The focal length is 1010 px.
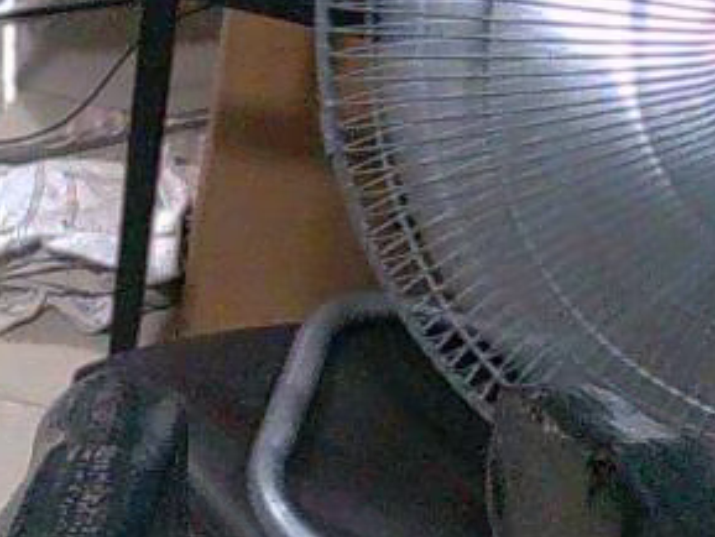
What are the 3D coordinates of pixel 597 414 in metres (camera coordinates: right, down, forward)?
(0.020, 0.012, 0.086)

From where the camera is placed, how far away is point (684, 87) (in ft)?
1.259

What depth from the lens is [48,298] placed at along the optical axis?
3.430 feet

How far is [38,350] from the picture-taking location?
3.330 feet

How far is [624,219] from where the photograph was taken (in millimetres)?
409

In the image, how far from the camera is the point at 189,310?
1.025 m

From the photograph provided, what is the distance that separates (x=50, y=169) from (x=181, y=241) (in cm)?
18.9

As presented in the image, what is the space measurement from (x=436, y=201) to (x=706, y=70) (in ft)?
0.398

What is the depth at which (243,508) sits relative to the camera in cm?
54.9

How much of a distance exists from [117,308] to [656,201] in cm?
53.9

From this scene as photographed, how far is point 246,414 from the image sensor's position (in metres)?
0.599

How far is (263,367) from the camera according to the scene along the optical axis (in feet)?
2.078

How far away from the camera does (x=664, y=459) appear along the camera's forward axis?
0.077m

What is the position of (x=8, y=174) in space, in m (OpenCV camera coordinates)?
(-0.393, -0.105, 1.100)

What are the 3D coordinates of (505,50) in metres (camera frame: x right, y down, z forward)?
(0.058, -0.086, 0.411)

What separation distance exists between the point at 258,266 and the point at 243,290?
0.123ft

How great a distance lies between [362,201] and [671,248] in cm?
14.1
